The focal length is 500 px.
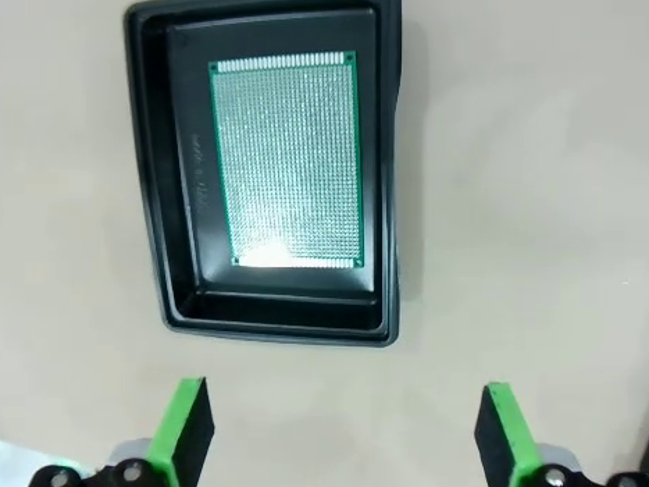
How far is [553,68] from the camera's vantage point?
22.4 centimetres

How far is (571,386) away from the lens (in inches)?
11.39

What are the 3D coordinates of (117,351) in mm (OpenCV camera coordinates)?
(-158, 81, 350)

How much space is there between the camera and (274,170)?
0.271 meters

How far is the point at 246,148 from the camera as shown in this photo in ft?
0.883

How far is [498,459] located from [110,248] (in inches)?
10.98

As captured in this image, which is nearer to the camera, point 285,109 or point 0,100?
point 285,109

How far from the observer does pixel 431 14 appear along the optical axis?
22.7 cm

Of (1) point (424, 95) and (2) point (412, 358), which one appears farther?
(2) point (412, 358)

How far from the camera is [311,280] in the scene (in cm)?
29.2

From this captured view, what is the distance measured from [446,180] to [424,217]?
0.080ft

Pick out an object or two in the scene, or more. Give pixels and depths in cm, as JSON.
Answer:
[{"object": "board", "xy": [291, 159], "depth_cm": 26.7}]

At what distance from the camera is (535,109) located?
0.766 feet

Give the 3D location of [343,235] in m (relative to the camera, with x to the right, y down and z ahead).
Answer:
(0.011, -0.004, 0.278)

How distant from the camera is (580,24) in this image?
0.212 meters

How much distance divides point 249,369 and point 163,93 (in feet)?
0.616

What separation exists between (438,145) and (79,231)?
0.240 meters
